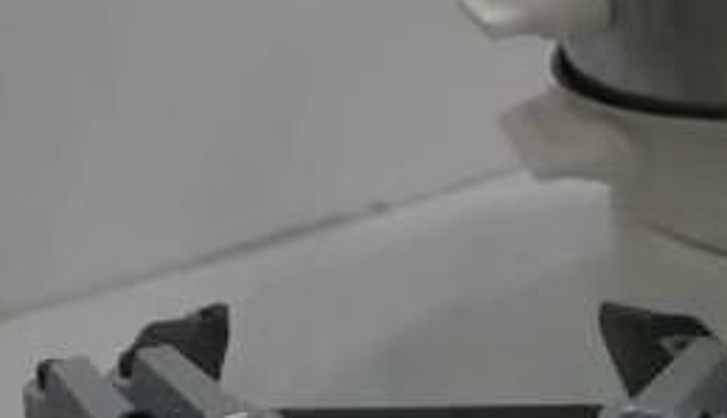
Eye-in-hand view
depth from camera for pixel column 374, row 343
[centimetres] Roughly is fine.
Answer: 54 centimetres
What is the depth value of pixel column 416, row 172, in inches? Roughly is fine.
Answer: 28 inches
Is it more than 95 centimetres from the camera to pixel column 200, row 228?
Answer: no
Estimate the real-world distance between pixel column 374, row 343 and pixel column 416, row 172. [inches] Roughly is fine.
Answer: 8 inches
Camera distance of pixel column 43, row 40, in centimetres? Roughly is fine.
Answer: 65 centimetres
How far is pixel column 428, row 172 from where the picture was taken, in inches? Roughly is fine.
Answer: 28 inches
